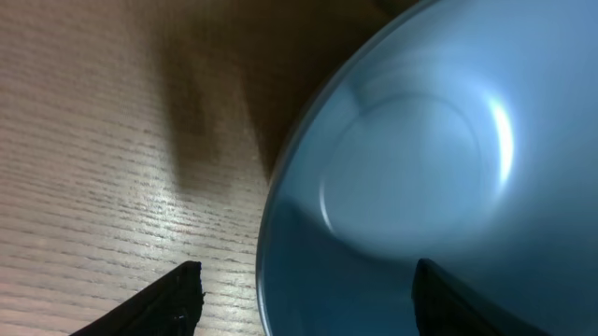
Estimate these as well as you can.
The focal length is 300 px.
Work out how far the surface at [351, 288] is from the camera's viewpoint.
Somewhere near 14.7 centimeters.
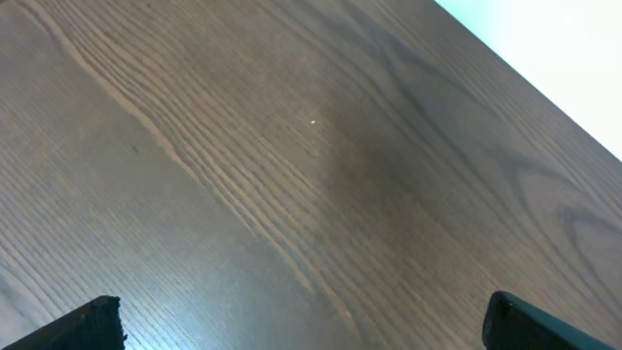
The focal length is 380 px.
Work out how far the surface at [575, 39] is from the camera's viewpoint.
Somewhere near 38.9 centimeters.
